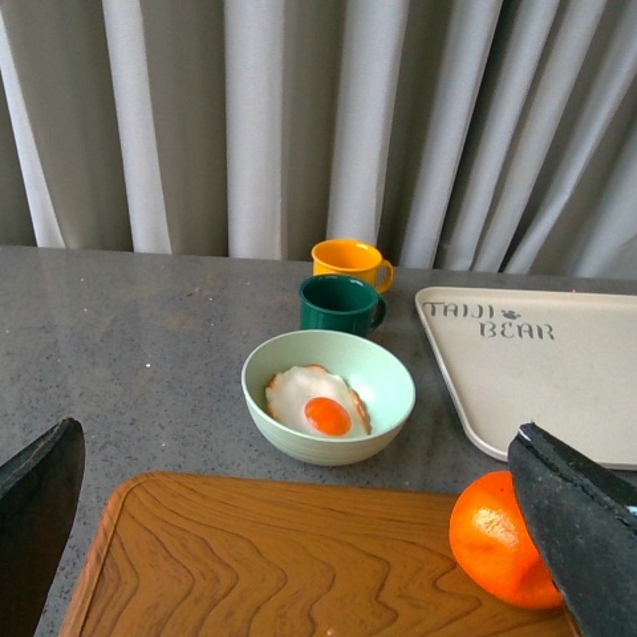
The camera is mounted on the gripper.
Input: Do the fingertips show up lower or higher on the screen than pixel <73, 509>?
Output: higher
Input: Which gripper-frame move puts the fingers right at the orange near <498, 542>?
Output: 5.0 inches right / 6.7 inches down / 4.2 inches forward
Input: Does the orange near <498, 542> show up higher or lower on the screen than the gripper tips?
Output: lower
